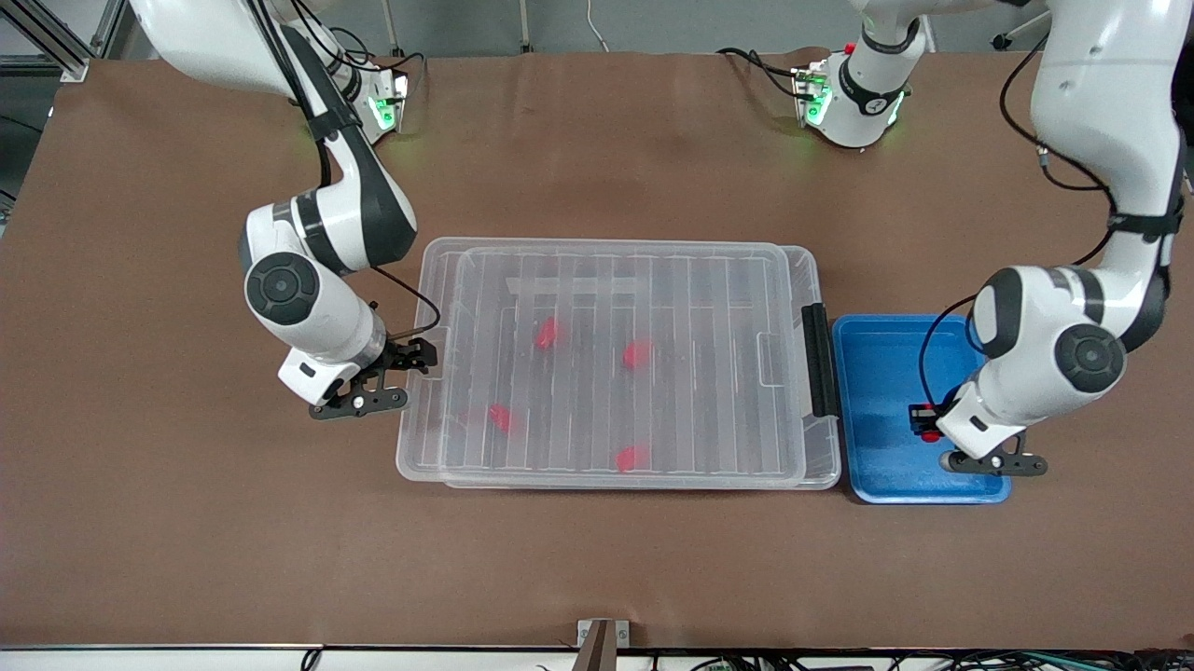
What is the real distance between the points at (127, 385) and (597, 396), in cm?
88.4
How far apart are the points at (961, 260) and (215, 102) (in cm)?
159.9
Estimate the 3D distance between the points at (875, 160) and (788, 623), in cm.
91.5
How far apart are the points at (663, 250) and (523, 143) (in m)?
0.473
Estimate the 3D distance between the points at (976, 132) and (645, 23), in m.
1.615
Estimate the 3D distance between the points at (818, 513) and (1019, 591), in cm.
32.5
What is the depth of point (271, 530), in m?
1.033
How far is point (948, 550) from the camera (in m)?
1.006
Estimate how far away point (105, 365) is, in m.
1.136
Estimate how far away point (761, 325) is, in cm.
95.4
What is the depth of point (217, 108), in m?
1.345
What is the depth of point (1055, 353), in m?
0.621
